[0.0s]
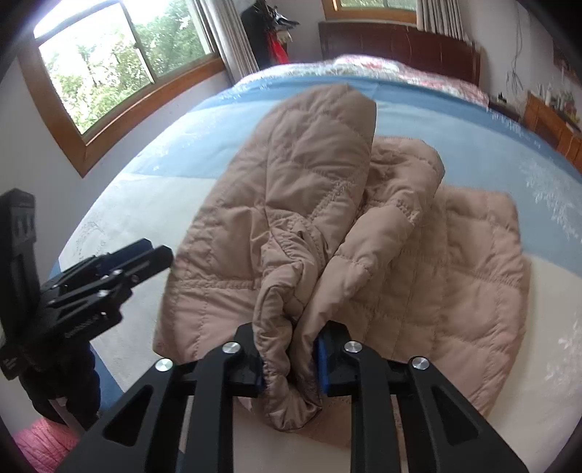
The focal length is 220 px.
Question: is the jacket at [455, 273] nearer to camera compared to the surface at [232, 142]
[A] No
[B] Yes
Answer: [B] Yes

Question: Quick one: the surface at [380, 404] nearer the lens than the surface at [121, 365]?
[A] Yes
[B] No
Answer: [A] Yes

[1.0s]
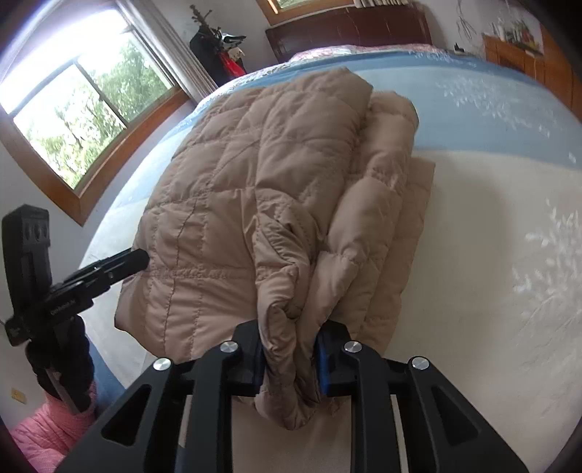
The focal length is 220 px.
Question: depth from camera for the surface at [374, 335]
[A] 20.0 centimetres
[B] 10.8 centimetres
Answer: [B] 10.8 centimetres

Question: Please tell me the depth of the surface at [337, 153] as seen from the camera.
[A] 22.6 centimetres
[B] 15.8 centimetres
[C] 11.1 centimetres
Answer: [C] 11.1 centimetres

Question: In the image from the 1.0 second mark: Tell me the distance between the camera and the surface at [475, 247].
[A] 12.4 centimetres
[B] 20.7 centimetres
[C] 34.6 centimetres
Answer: [A] 12.4 centimetres

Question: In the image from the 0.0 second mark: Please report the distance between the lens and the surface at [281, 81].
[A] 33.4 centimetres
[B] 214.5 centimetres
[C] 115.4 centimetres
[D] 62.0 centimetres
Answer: [D] 62.0 centimetres

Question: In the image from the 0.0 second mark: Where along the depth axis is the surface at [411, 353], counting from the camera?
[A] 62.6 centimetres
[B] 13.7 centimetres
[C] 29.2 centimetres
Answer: [B] 13.7 centimetres

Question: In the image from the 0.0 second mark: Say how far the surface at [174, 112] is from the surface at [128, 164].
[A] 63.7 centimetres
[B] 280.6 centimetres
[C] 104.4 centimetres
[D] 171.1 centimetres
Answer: [C] 104.4 centimetres

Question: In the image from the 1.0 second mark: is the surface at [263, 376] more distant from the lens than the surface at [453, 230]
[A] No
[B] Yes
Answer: [A] No

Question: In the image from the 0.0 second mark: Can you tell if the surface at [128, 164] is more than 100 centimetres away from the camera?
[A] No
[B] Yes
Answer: [A] No

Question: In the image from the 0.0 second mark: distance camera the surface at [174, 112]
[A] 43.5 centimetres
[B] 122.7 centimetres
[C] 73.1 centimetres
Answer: [B] 122.7 centimetres

